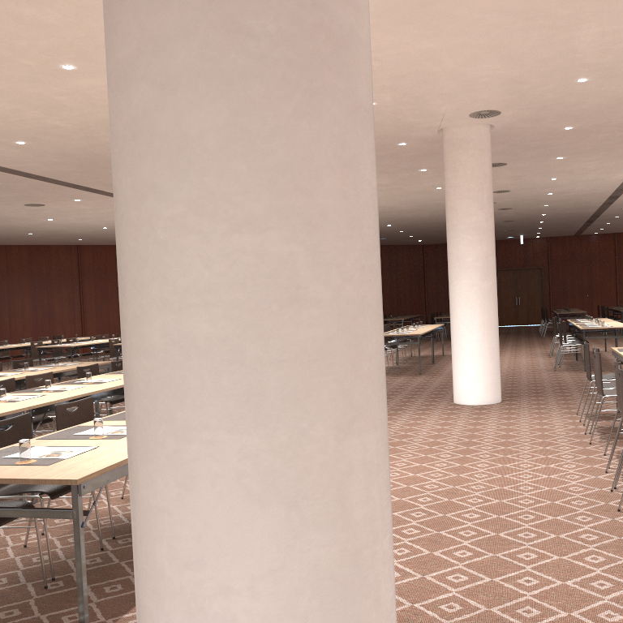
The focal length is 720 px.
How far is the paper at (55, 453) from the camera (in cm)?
395.9
